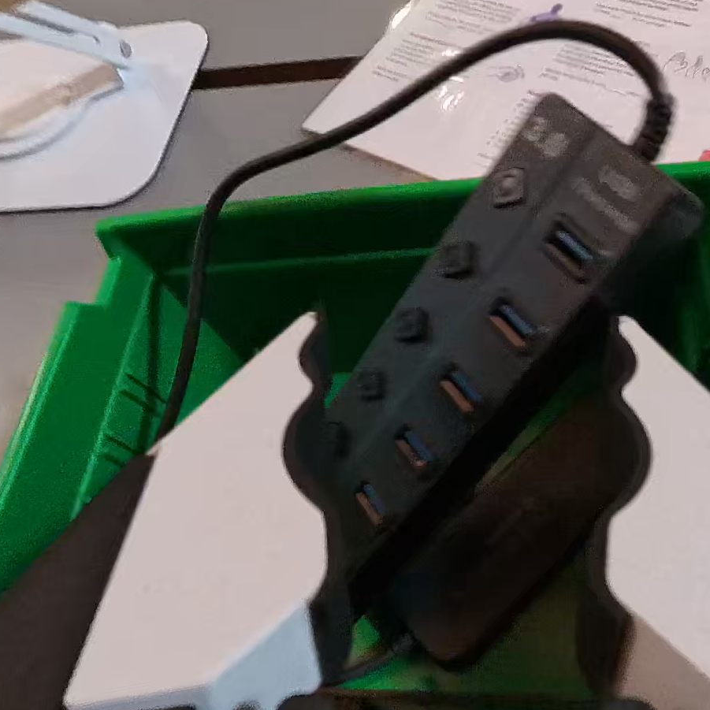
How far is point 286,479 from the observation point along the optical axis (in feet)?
0.293

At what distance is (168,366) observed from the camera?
0.262 meters

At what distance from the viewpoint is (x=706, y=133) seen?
299mm

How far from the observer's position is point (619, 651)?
0.220ft

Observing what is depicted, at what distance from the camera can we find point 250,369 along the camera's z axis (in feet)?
0.377

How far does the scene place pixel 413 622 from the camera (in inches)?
8.61

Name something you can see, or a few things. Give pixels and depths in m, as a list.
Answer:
- black USB hub [499,335]: 0.142 m
- green bin [42,433]: 0.210 m
